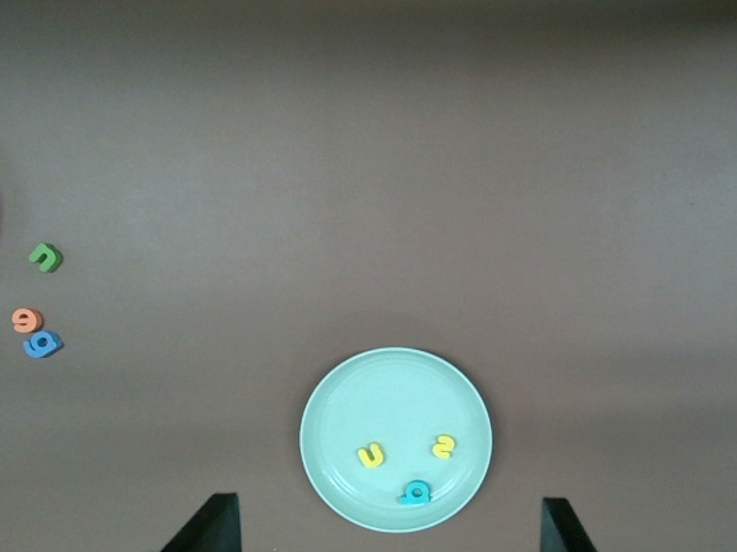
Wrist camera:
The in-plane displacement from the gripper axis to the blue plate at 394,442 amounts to 2 cm to the left and 11 cm down.
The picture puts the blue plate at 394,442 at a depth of 55 cm.
